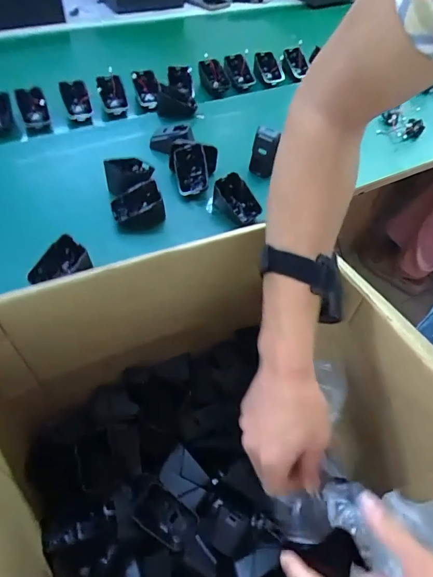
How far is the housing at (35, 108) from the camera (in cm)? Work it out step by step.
Opposite edges: (28, 88), (39, 134)
True size ≈ 7.7 cm
Apparent size = sqrt((39 - 28)^2 + (134 - 88)^2) = 47 px
Focal length ≈ 390 px
Depth = focal length * true size / apparent size = 390 * 7.7 / 47 = 63.9 cm
